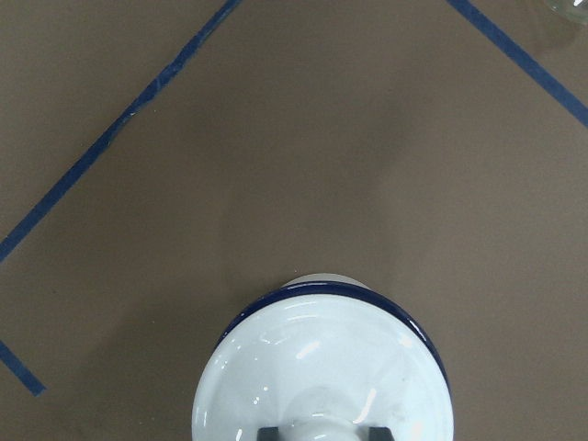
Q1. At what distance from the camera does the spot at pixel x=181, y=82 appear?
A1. around 296 millimetres

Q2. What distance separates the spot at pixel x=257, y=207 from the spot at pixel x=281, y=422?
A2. around 155 millimetres

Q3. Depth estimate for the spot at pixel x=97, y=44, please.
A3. around 301 millimetres

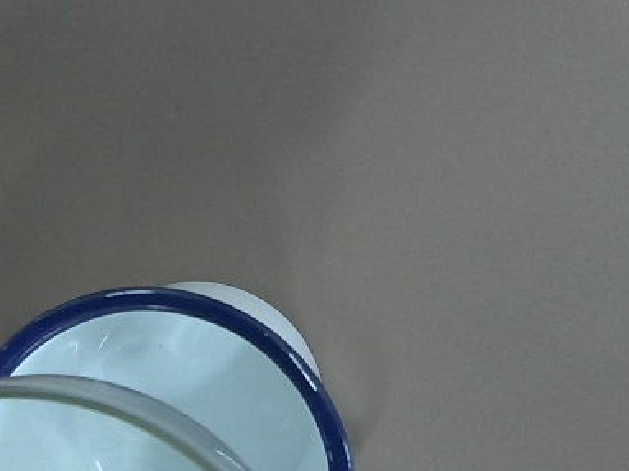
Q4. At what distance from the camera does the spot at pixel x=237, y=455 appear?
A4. around 212 millimetres

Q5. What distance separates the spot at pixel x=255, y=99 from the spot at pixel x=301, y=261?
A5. around 65 millimetres

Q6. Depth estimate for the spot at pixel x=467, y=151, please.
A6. around 296 millimetres

